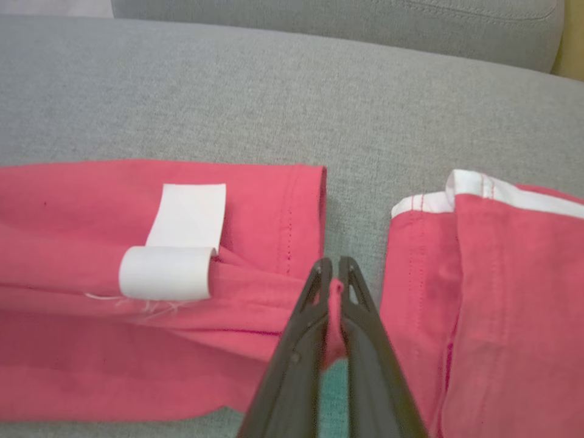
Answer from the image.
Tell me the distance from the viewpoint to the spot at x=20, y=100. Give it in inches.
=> 8.6 in
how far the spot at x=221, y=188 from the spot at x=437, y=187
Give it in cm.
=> 11.7 cm
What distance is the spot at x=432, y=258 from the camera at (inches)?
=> 5.0 in
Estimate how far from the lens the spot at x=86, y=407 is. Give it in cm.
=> 12.2 cm
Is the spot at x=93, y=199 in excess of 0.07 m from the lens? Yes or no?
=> Yes
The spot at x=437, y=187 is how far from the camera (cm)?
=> 16.4 cm
